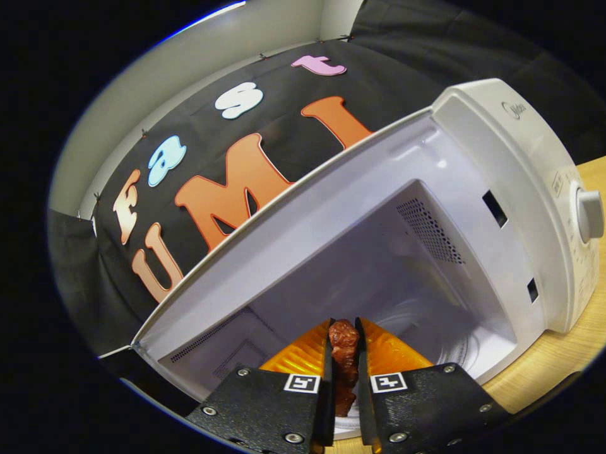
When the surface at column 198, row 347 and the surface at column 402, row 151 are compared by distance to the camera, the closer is the surface at column 402, row 151.
